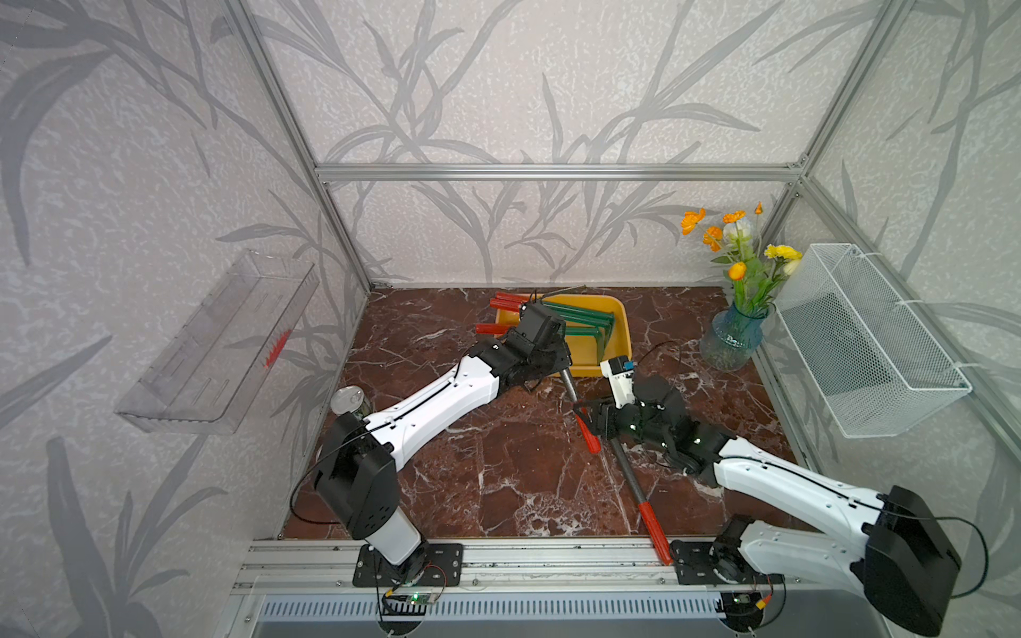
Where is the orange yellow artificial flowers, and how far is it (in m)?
(753, 273), 0.891 m
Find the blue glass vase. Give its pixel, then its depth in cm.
(738, 327), 93.2 cm
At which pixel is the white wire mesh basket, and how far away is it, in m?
(828, 318), 0.991 m
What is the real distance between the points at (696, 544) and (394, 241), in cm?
106.1
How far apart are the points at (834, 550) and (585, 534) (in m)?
0.427
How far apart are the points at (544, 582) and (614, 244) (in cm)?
86.6
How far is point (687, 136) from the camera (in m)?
0.921
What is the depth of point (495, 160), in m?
0.963
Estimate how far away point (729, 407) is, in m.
0.972
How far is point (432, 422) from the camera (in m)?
0.490
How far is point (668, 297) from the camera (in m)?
1.212
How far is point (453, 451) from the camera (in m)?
0.901
